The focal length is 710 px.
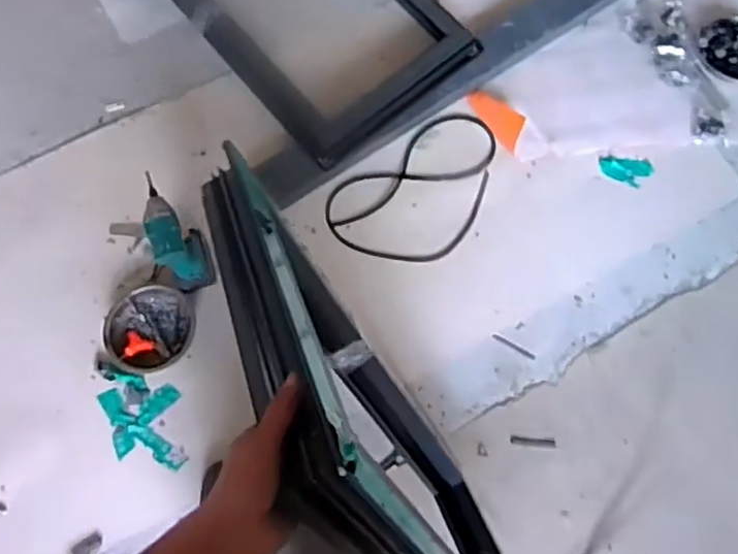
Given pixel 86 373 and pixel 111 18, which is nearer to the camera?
pixel 86 373

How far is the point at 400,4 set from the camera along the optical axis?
5.441 feet

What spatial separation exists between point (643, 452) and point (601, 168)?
0.630 meters

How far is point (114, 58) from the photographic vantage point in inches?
65.78

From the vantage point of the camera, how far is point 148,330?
1.463 metres

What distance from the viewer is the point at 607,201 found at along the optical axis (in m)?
1.658

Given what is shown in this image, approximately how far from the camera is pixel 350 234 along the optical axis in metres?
1.601

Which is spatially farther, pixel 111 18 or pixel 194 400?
pixel 111 18

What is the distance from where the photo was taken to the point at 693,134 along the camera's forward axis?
1.707 meters

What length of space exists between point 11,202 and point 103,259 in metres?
0.269

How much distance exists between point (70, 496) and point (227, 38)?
1051mm

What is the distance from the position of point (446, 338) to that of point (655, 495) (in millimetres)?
498

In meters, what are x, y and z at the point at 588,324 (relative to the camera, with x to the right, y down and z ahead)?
(0.469, 0.091, 1.561)

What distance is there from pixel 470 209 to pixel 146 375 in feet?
2.586

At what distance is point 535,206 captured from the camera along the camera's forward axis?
1635mm

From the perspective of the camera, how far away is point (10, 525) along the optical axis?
1398 millimetres

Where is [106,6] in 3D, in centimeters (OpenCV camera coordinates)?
(-66.3, -68.6, 169.4)

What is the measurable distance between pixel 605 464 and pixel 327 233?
73.4 centimetres

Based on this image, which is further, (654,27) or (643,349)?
(654,27)

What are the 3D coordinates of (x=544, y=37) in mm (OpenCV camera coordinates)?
(433, -599, 1708)

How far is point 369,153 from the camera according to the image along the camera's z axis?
5.296 ft
